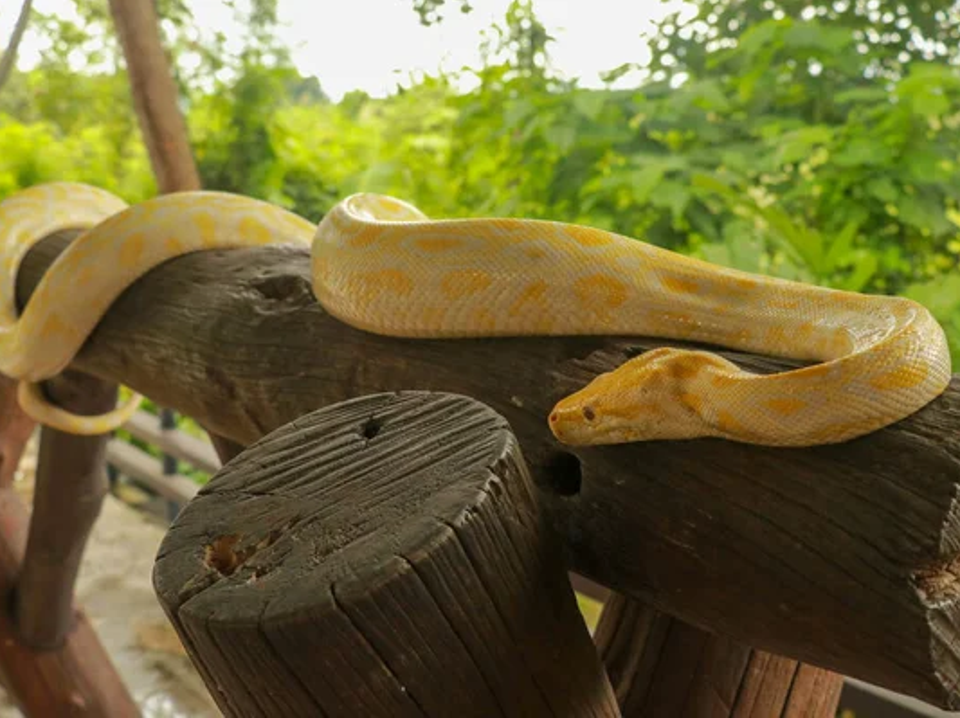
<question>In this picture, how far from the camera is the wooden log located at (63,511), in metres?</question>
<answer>I'd estimate 1.464 metres.</answer>
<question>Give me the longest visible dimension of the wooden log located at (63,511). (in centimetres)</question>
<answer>Probably 27.0 centimetres.</answer>
